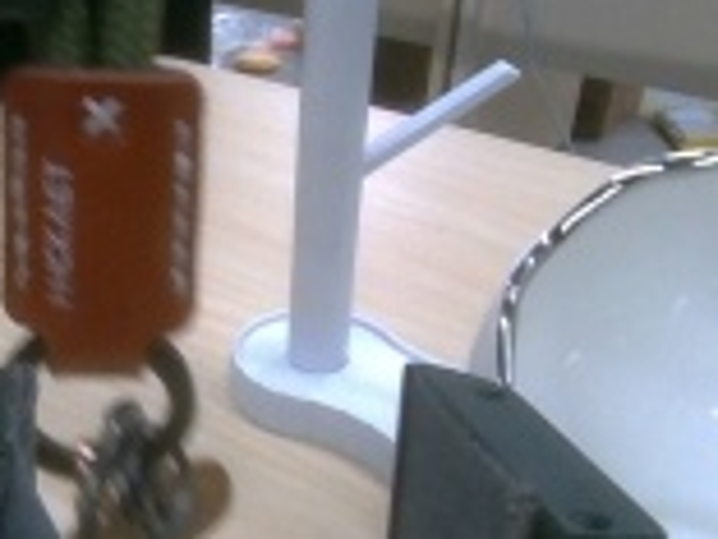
Input: Distance of the spot at (623, 6) from the lens?
1: 36 in
2: 10 in
3: 19 in
4: 69 in
Output: 4
Input: Can you tell how far the brown leather tag at pixel (98, 218) is from the camera?
1: 9 in
2: 4 in
Output: 2
Input: From the camera's point of view, which is nearer: the spot at (531, 237) or the spot at (632, 71)?
1: the spot at (531, 237)
2: the spot at (632, 71)
Output: 1
Input: Now determine: the spot at (540, 85) or the spot at (29, 16), which is farther from the camera?
1: the spot at (540, 85)
2: the spot at (29, 16)
Output: 1
Input: distance from camera to the spot at (402, 264)?
1: 17 in
2: 99 in
3: 55 in
4: 31 in
Output: 1
Input: Check whether the distance from the camera to the spot at (80, 421) is below 30 in.
1: No
2: Yes
Output: 2
Input: Measure the spot at (623, 6) to the spot at (531, 237), straight line.
1: 260 in
2: 119 in
3: 54 in
4: 25 in
Output: 3
